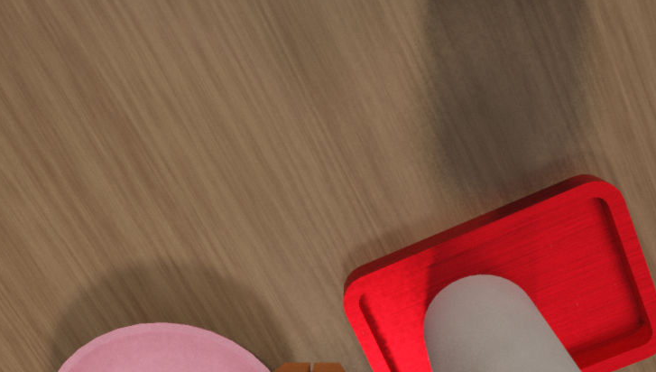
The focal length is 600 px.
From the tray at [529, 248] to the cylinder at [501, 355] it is 0.064 meters.
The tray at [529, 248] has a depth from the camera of 0.224 meters.
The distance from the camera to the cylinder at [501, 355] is 0.171 meters.
